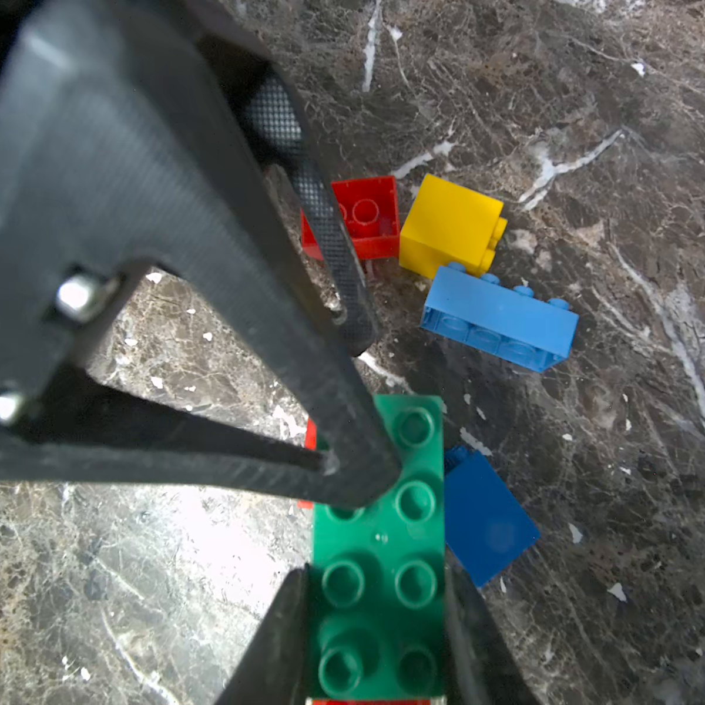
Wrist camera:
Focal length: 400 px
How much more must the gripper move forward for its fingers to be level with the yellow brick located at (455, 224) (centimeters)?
around 12.5 centimeters

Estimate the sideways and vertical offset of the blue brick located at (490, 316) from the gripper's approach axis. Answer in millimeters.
right: 51 millimeters; up: 28 millimeters

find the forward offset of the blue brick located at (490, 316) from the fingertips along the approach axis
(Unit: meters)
around 0.099 meters

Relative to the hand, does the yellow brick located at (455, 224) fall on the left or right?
right

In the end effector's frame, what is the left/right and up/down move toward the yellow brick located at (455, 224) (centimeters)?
right: 3.7 centimeters; up: 6.0 centimeters

